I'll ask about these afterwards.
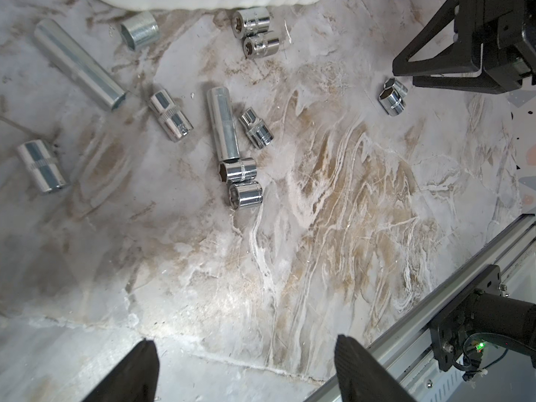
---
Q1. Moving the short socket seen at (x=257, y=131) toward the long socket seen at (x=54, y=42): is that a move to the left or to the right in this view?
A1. Left

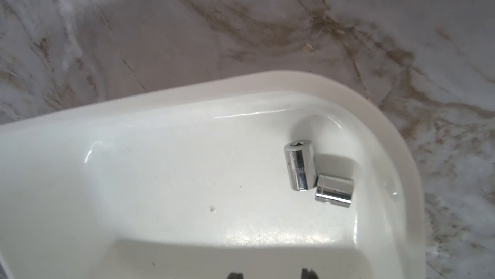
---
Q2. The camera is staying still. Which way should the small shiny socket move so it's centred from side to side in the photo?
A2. Left

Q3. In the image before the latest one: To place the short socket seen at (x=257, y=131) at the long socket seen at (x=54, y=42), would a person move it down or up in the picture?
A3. Up

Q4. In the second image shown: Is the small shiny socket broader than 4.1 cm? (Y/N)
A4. N

